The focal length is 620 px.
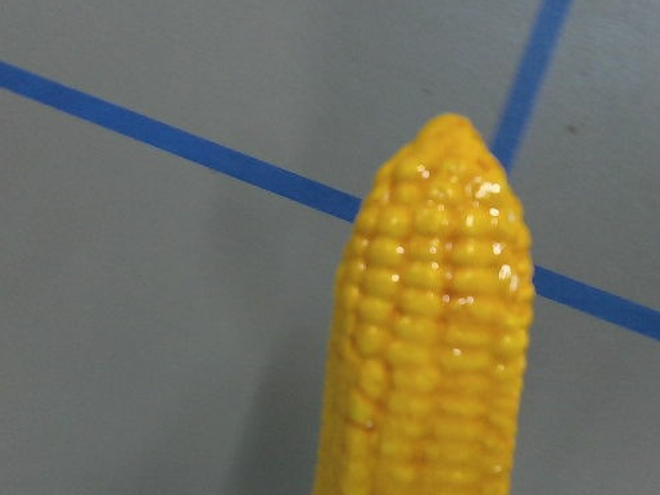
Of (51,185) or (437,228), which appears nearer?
(437,228)

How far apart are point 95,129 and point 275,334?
114 millimetres

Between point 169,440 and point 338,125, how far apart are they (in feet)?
0.483

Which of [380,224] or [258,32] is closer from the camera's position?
[380,224]

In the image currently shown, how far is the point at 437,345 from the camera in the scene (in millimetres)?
119

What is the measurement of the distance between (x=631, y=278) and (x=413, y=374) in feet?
0.498

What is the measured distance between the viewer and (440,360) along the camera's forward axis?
119mm

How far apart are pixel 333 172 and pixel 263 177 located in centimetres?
2.8

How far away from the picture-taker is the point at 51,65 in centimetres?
26.3

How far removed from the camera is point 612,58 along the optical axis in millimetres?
236

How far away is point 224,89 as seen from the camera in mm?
254

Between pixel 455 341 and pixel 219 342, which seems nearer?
pixel 455 341

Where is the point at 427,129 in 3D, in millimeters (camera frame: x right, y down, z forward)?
(21, -25, 132)

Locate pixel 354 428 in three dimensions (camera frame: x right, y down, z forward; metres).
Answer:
(0.005, 0.036, 0.121)

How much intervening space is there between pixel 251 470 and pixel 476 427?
15.7 cm

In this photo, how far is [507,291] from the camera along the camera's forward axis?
12.0 centimetres

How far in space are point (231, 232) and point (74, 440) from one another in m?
0.112

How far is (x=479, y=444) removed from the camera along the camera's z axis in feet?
0.388

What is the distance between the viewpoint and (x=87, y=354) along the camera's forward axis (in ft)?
0.852

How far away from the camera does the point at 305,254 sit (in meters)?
0.249

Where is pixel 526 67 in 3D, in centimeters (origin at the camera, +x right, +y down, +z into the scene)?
(7.5, -6.9, 23.9)
